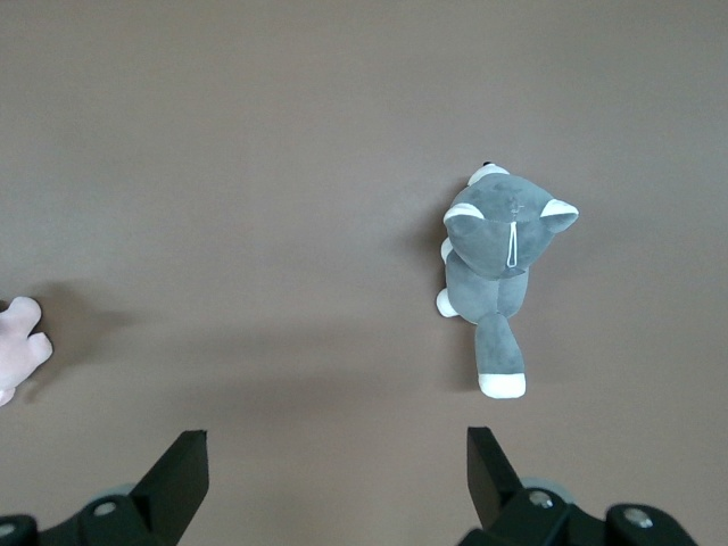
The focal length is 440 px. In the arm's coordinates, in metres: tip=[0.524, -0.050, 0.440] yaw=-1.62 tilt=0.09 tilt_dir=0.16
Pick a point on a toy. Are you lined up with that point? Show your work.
Toy: pixel (502, 222)
Where the gripper would land: (362, 309)
Offset right in the picture ≈ 0.148 m
Offset up in the picture ≈ 0.103 m
Picture right, in the arm's axes = (cos(yaw), sin(yaw)) = (cos(-1.62), sin(-1.62)) = (-0.049, -0.999)
Picture up, in the arm's axes = (-sin(yaw), cos(yaw)) = (0.999, -0.049)
Move = offset right · picture right + offset up · picture up = 0.148 · (-0.049, -0.999) + 0.103 · (0.999, -0.049) = (0.096, -0.153) m
Goal = tip + move = (0.524, -0.050) + (0.096, -0.153) = (0.620, -0.203) m
Length of the move = √(0.096² + (-0.153)²) = 0.181 m
Lined up (within 0.02 m)? 0.181 ≥ 0.02, so no
